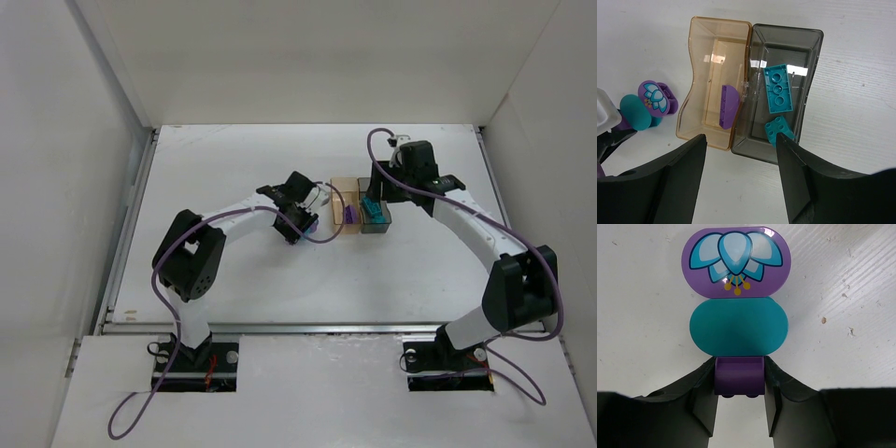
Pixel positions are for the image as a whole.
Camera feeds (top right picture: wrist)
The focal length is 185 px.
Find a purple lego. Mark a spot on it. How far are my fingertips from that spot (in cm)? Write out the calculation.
Where the fingertips would meet: at (740, 137), depth ≈ 14.9 cm
Purple lego: at (728, 106), depth ≈ 25.9 cm
Forward = object depth − fingertip depth = 25.9 − 14.9 = 11.0 cm
Right of the fingertips ≈ -2.1 cm
Down from the fingertips ≈ -2.9 cm
Distance = √(forward² + right² + down²) = √(11.0² + (-2.1)² + (-2.9)²) = 11.6 cm
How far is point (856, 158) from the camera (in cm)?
26.0
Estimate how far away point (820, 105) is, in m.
0.264
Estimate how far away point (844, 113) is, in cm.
25.8
